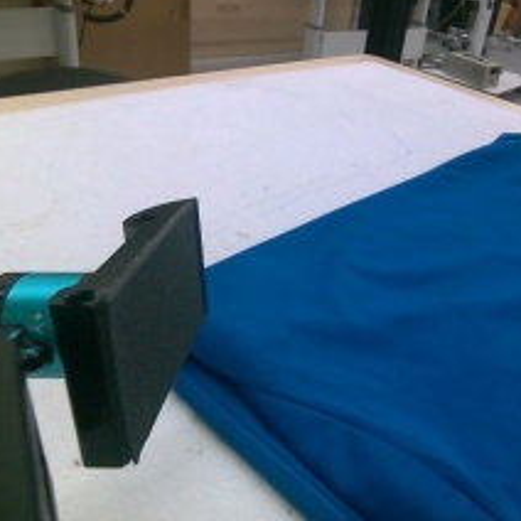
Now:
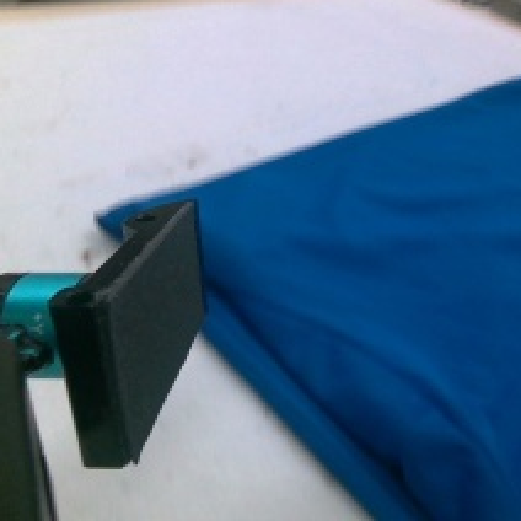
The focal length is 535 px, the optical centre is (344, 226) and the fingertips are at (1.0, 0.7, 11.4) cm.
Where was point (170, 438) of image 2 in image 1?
out of view
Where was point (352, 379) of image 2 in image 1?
[373, 468]
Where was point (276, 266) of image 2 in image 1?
[283, 353]
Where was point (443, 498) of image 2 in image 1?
out of view
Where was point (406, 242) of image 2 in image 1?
[405, 317]
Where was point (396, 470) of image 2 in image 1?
out of view
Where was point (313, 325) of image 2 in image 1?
[327, 414]
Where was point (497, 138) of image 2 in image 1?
[477, 205]
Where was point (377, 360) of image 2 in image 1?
[394, 444]
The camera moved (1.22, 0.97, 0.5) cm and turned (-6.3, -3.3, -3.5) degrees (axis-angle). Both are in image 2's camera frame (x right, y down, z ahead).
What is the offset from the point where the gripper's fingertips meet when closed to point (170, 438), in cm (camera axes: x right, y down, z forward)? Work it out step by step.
In image 1: out of view, so can't triangulate
Depth by eye: about 14.9 cm
Right of the camera = (x - centre x) * depth / focal length = (170 - 344) * 14.9 / 535 = -4.8 cm
Down from the camera = (y - centre y) * depth / focal length = (438 - 226) * 14.9 / 535 = 5.9 cm
Offset = (right, down, depth) - fingertips = (-4.8, 5.9, 14.9) - (1.0, 0.7, 11.4) = (-5.8, 5.2, 3.5) cm
Would the fingertips close on that exact spot? no
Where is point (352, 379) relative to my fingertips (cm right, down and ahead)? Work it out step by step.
In image 1: (373, 468)
Lens distortion: small
Without the rotation = (373, 468) rotated by (6.3, 3.3, 3.5) degrees = (390, 403)
Disparity in x = 390 - 352 = 38 px
Pixels from centre = 390 - 344 = 46 px
Depth = (focal length * move right - pixels from centre * move ahead) / disparity = (535 * 1.22 - 46 * 0.5) / 38 = (652.7 - 23) / 38 = 629.7 / 38 = 16.6 cm
Right of the camera = (x - centre x) * depth / focal length = (352 - 344) * 16.6 / 535 = 0.2 cm
Down from the camera = (y - centre y) * depth / focal length = (379 - 226) * 16.6 / 535 = 4.7 cm
Offset = (right, down, depth) - fingertips = (0.2, 4.7, 16.6) - (1.0, 0.7, 11.4) = (-0.8, 4.0, 5.2) cm
Would the fingertips close on that exact spot? no
